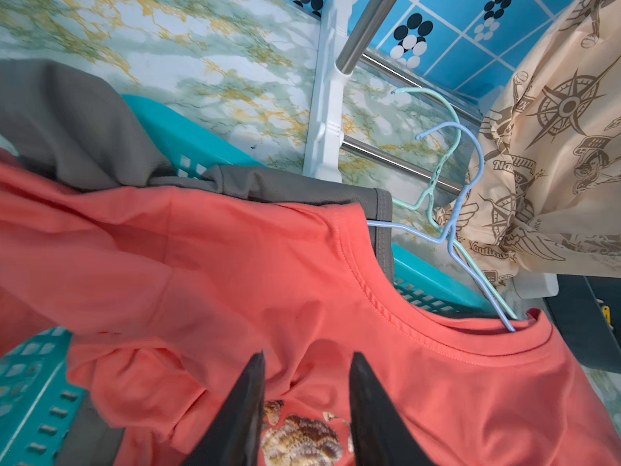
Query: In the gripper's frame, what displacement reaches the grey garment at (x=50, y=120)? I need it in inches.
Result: 4.4 in left, 2.9 in up, 2.3 in forward.
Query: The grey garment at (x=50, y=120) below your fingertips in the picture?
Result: No.
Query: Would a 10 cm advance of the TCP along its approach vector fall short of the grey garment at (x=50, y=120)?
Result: No.
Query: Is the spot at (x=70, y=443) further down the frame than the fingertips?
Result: Yes.
